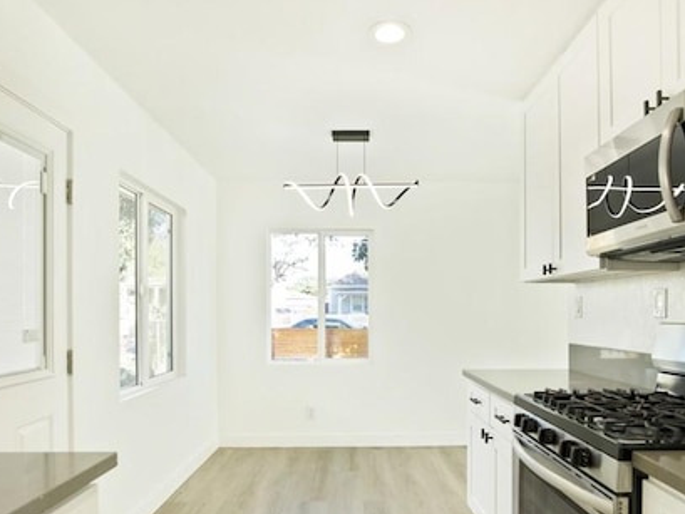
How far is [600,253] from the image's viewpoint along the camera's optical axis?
2.09 m

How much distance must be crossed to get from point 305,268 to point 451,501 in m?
2.61

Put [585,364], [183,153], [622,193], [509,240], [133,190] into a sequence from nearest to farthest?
1. [622,193]
2. [585,364]
3. [133,190]
4. [183,153]
5. [509,240]

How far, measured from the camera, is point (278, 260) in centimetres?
552

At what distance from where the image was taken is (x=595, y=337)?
2.82 metres

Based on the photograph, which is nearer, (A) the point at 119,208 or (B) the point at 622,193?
(B) the point at 622,193

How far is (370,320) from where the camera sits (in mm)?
5409

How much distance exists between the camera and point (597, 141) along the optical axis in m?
2.17

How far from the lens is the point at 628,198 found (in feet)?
5.99

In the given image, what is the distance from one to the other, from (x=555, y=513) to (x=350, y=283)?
3.83 meters

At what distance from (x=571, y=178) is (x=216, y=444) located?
415 cm

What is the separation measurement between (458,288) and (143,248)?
293cm

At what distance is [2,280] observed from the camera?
2.17m

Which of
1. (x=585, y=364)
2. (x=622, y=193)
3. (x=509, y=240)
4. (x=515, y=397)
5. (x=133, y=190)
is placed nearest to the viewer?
(x=622, y=193)

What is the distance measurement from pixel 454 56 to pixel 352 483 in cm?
308

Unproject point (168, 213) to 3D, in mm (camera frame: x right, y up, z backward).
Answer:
(-1314, 327, -4378)

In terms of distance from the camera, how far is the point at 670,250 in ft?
6.09

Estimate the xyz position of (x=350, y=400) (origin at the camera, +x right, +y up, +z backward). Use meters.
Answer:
(0.09, -1.39, -5.35)

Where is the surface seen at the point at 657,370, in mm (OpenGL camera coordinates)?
(1265, -457, -2163)

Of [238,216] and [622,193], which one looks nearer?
[622,193]

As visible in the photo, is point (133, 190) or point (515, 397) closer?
point (515, 397)

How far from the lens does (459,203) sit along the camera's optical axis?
5442 mm

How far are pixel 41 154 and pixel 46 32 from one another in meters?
0.50
